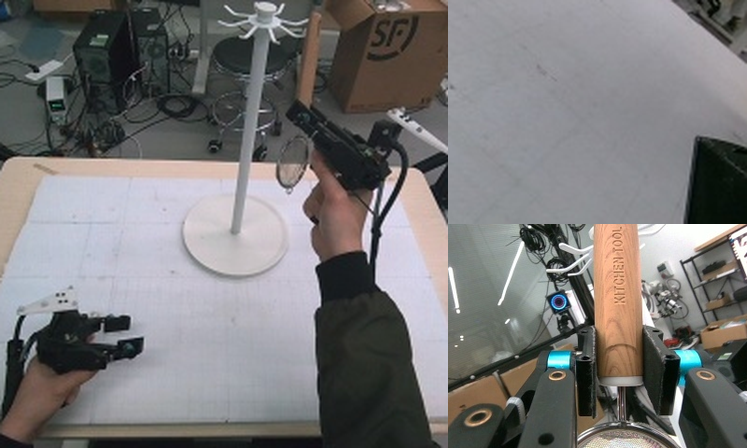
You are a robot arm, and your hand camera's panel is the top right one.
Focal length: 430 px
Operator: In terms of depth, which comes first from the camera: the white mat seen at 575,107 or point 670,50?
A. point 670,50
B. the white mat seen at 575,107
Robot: B
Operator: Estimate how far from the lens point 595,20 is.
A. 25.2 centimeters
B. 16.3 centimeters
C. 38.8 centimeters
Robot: C
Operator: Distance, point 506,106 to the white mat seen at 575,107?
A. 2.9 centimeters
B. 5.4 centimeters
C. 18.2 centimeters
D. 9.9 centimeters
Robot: B
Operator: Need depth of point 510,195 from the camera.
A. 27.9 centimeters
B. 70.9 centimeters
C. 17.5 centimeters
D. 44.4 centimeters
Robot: C
